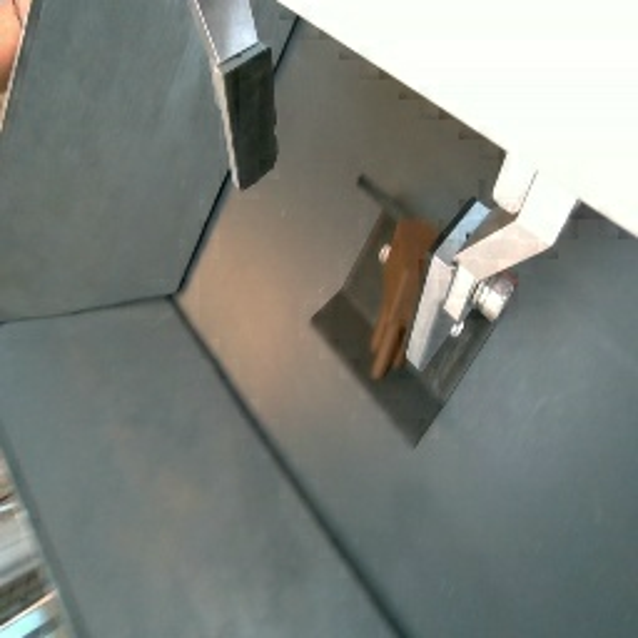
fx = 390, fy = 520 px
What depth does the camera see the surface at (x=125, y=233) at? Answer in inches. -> 17.2 in or so.
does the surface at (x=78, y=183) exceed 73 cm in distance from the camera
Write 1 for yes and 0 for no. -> 0
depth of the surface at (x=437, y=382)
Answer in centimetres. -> Approximately 32.4 cm.
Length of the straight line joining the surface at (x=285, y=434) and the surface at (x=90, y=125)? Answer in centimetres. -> I get 31.2 cm.
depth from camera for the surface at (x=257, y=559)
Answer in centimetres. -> Estimated at 36.2 cm.
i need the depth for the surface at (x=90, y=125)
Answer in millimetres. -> 395 mm from the camera.
